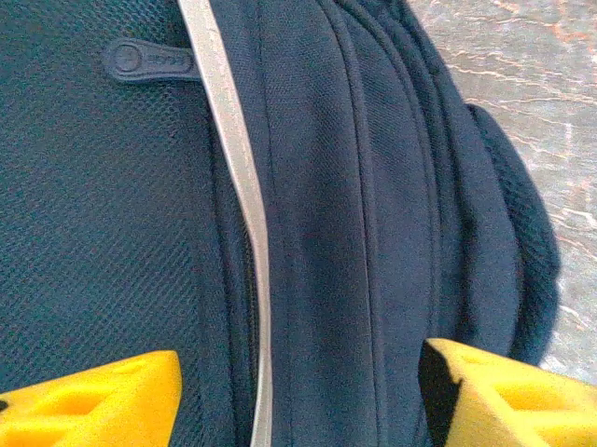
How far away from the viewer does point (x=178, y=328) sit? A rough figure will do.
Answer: 11 centimetres
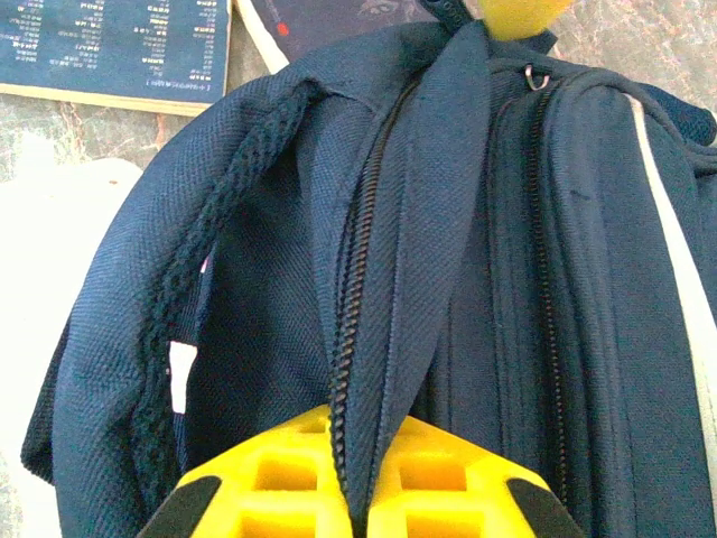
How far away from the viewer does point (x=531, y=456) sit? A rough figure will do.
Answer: 11 centimetres
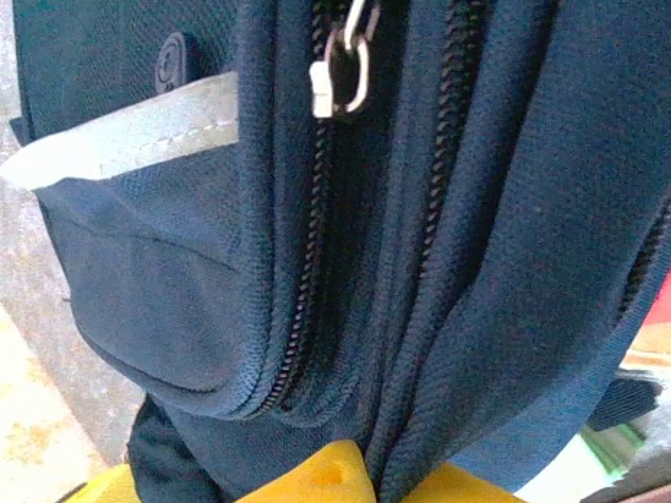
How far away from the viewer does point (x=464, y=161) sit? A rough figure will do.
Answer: 7 centimetres
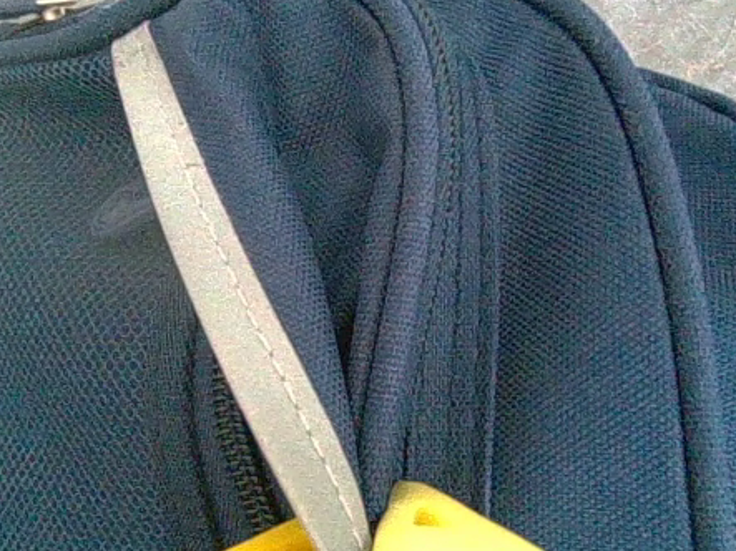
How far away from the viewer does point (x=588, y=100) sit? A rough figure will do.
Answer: 12 centimetres
